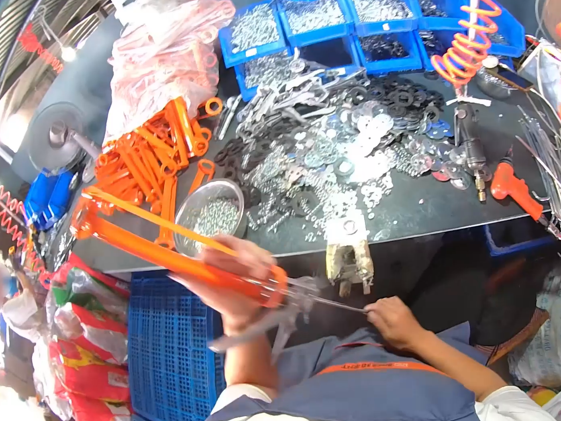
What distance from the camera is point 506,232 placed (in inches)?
22.92

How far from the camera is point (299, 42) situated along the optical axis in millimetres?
623

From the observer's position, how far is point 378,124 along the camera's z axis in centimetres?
52.7

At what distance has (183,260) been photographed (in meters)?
0.258

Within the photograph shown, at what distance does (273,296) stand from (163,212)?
1.546ft

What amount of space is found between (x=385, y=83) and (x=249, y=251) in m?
0.696

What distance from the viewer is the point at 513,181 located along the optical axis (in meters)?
0.340

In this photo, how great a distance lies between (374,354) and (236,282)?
29.6cm

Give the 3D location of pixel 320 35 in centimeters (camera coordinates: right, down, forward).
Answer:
(10.0, -52.5, 59.7)

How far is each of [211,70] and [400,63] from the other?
0.648m

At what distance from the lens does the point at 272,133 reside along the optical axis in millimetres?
657

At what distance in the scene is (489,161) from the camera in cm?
40.3

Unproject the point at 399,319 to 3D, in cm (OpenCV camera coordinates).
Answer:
(19.9, 18.5, 35.4)

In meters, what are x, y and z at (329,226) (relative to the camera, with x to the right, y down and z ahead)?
(0.098, 0.031, 0.482)

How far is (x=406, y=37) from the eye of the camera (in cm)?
60.3

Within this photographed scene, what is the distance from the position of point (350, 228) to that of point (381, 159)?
0.179m

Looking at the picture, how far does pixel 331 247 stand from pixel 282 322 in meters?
0.169

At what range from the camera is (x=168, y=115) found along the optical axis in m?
0.728
